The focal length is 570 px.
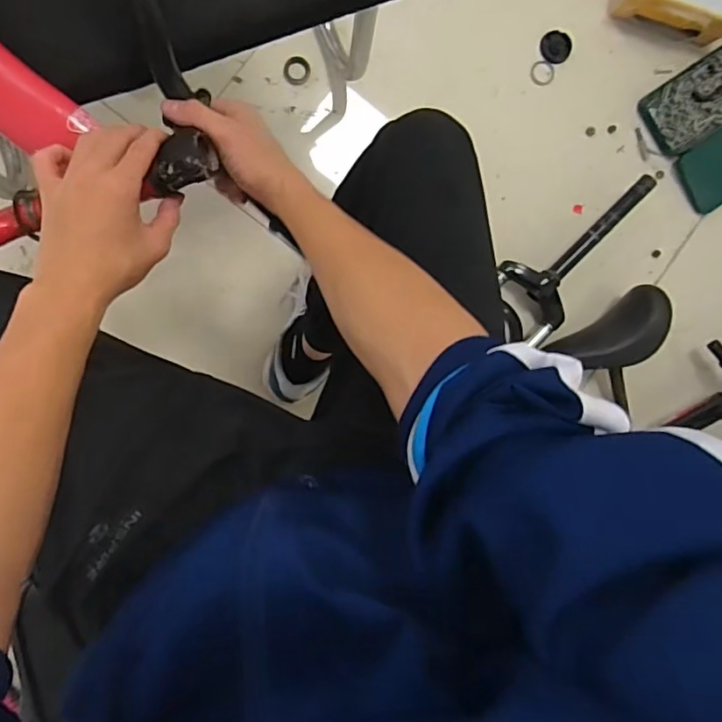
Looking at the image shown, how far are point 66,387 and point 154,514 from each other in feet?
0.42

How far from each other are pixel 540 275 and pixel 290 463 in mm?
641

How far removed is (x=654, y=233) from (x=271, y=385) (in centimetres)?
72.5

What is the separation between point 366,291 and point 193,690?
0.24m

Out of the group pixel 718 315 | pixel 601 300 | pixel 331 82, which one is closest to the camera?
pixel 331 82

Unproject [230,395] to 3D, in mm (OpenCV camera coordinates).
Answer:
(-120, 30, 518)

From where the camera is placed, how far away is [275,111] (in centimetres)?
88.6

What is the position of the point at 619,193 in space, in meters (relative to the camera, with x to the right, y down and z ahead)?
(0.444, -0.293, 0.980)

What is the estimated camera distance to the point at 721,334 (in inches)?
55.69

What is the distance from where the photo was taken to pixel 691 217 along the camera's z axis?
40.46 inches

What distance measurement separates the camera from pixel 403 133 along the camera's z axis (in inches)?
19.32

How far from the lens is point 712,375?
1.05m

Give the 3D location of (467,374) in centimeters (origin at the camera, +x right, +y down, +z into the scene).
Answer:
(5.5, 0.6, 30.4)

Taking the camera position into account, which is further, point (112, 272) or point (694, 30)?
point (694, 30)

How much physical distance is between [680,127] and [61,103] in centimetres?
100.0

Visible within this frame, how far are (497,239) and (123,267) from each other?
716 mm

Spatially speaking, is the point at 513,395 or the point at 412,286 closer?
the point at 513,395

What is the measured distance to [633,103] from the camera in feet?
3.18

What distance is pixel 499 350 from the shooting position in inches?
12.23

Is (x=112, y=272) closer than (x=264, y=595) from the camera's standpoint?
No

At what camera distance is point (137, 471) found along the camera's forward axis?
45.0cm

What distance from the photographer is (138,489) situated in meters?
0.44

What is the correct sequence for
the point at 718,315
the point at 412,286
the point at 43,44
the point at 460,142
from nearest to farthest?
1. the point at 412,286
2. the point at 43,44
3. the point at 460,142
4. the point at 718,315
